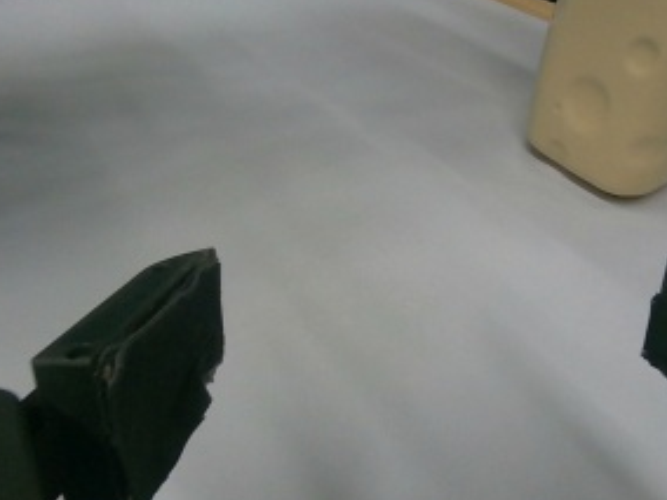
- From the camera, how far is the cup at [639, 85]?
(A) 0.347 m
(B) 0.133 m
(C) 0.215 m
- (C)
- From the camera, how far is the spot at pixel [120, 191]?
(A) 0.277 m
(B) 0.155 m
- (A)
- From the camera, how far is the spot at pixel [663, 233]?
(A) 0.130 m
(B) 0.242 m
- (B)
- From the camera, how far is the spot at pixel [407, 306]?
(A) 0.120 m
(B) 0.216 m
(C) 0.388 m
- (B)
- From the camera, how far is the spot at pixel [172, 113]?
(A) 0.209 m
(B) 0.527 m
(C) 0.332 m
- (C)
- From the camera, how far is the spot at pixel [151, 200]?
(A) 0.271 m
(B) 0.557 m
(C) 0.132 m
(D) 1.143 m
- (A)
